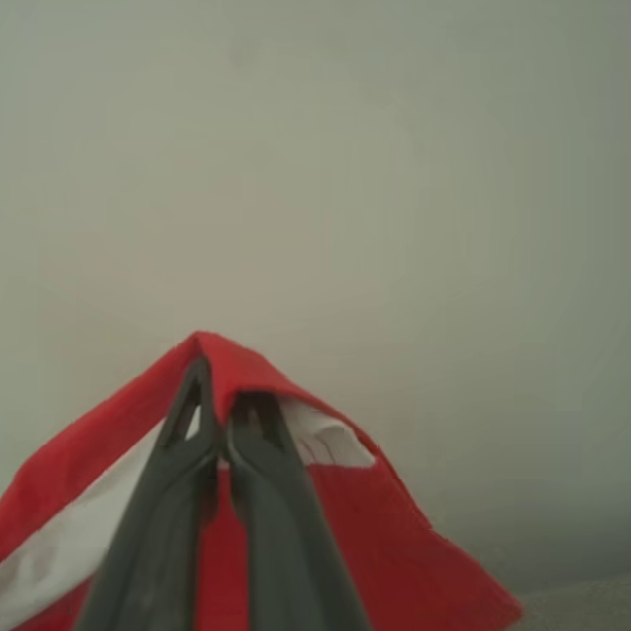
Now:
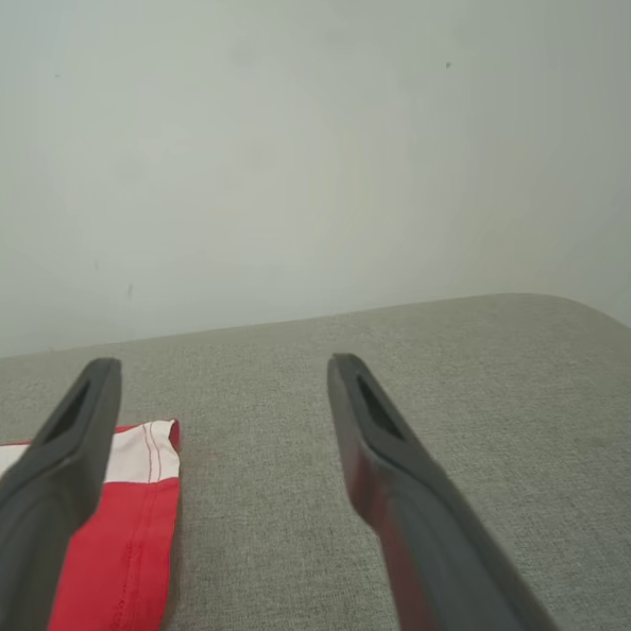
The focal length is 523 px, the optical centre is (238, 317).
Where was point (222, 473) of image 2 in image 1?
out of view
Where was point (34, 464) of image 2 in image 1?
on the gripper
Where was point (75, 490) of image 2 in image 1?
on the gripper
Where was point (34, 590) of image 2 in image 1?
on the gripper
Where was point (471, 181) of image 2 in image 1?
out of view
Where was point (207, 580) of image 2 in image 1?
out of view
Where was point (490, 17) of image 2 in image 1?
out of view
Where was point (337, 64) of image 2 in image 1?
[433, 196]
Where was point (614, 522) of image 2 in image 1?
out of view
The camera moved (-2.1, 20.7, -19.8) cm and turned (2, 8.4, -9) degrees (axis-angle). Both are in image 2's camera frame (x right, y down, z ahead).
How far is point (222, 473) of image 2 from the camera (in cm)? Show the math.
Match in image 1: out of view, so can't triangulate
Estimated depth ≈ 28.3 cm
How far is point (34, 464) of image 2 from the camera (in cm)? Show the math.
Match in image 1: it moves with the camera, so can't triangulate
Estimated depth ≈ 8.0 cm
